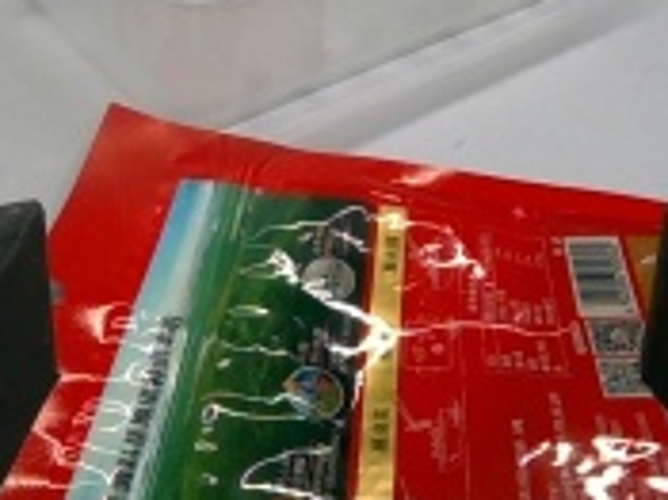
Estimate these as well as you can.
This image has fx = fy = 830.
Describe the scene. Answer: A shiny, crinkled package with a green printed panel, a gold stripe and small printed text lies in front of a pale grey and white background. Dark gripper fingers show at the left and right edges. Bright light reflects off the wrinkles in the plastic.
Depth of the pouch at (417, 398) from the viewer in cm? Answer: Measured from the camera, the pouch at (417, 398) is 20.2 cm away.
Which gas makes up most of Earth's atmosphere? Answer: Nitrogen
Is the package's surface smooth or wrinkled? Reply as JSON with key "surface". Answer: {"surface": "wrinkled"}
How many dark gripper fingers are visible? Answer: Two dark gripper fingers are visible.
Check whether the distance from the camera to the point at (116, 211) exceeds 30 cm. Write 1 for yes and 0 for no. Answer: 0
